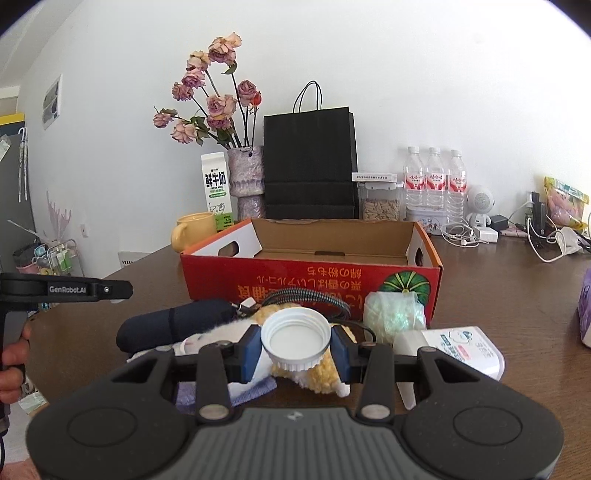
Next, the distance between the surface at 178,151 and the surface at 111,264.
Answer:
approx. 33.1 in
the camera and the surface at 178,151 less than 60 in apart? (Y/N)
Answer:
Y
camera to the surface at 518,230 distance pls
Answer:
approx. 23.3 in
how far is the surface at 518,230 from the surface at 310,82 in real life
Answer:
approx. 29.0 in
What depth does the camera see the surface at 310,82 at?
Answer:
approx. 26.0 in
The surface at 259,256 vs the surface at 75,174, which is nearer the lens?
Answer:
the surface at 259,256
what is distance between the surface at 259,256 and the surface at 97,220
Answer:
approx. 50.4 in
